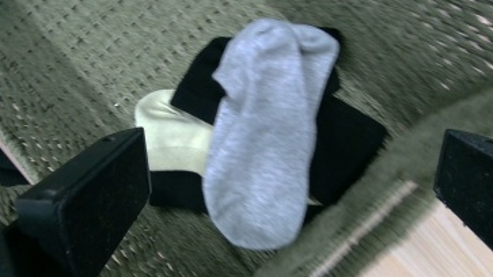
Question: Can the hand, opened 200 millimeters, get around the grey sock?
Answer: yes

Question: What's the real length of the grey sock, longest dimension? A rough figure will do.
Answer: 153 millimeters

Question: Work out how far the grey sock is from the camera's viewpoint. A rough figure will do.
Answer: 199 millimeters

